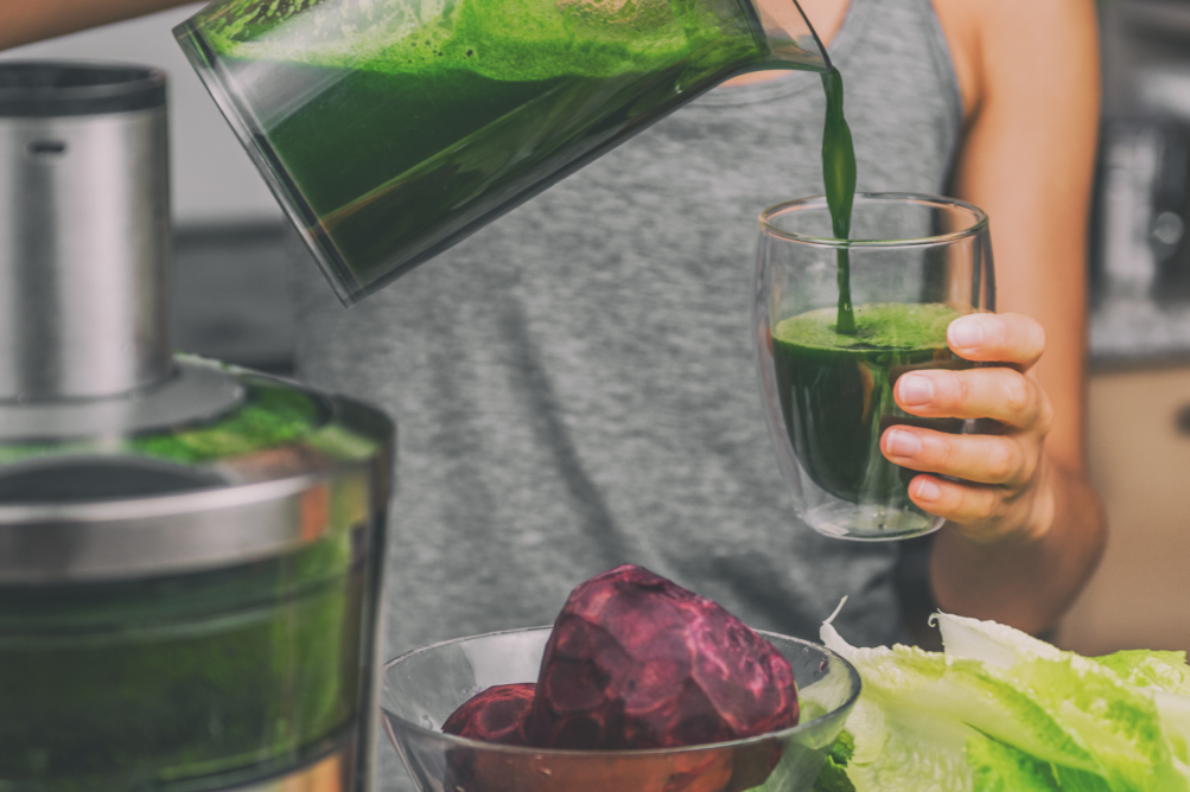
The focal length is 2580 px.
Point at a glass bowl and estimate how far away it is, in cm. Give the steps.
Position in the image: (598, 780)
Endpoints: (393, 742), (820, 764)
Span in pixels = sqrt((820 - 393)^2 + (764 - 742)^2) = 428 px
True span ≈ 12.7 cm
Depth = focal length * true span / span in pixels = 2580 * 12.7 / 428 = 76.6 cm
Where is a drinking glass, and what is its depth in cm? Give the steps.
Position in the image: (861, 344)
Endpoints: (831, 535), (888, 193)
Span in pixels = sqrt((888 - 831)^2 + (535 - 193)^2) = 347 px
True span ≈ 11.8 cm
Depth = focal length * true span / span in pixels = 2580 * 11.8 / 347 = 87.7 cm
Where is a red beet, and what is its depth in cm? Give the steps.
Position in the image: (654, 671)
Endpoints: (542, 663), (793, 679)
Span in pixels = sqrt((793 - 542)^2 + (679 - 663)^2) = 252 px
True span ≈ 7.3 cm
Depth = focal length * true span / span in pixels = 2580 * 7.3 / 252 = 74.7 cm
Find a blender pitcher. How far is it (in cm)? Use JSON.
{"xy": [489, 19], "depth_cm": 79.9}
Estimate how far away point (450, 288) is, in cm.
127.3
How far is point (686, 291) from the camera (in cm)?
126.5
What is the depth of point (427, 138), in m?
0.81
